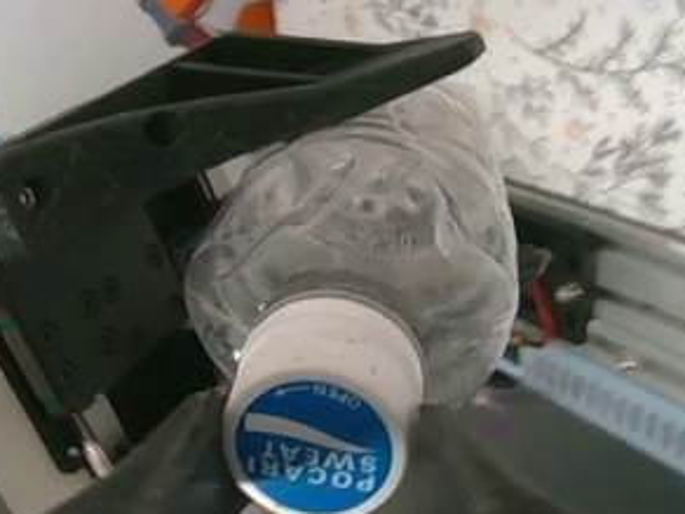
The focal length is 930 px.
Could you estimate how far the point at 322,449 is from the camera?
0.136m

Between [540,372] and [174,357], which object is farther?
[540,372]

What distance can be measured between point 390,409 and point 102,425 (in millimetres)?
109

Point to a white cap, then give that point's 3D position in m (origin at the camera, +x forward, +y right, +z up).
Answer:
(322,423), at (0.134, -0.003, -0.024)

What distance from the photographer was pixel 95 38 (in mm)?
746

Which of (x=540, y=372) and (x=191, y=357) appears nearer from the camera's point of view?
(x=191, y=357)

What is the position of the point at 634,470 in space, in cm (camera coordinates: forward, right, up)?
(53.5, 17.0, -12.5)

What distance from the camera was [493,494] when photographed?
10.0 cm

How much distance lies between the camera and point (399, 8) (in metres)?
0.613

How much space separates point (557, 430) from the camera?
58.6 centimetres

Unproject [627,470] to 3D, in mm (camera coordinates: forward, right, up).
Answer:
(539, 168, -126)

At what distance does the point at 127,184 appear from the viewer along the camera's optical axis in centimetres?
20.3

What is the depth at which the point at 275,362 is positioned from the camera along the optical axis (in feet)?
0.445

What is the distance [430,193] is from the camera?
0.176 meters

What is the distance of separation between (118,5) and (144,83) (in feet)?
1.821

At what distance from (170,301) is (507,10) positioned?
354 millimetres

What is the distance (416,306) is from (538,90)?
38.5cm

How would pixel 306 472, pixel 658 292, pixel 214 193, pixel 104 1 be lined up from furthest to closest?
pixel 104 1, pixel 658 292, pixel 214 193, pixel 306 472
